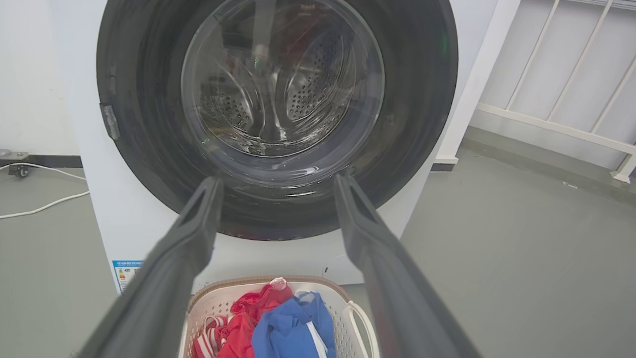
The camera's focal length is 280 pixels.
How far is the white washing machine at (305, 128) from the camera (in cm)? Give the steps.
Real size: about 54.6 cm
Edge pixels: (75, 128), (443, 128)
Apparent size = 443 - 75 = 368 px
Depth = focal length * real size / apparent size = 280 * 54.6 / 368 = 41.5 cm
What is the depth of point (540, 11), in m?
1.36
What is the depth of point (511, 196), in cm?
121.4
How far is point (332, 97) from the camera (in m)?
0.48
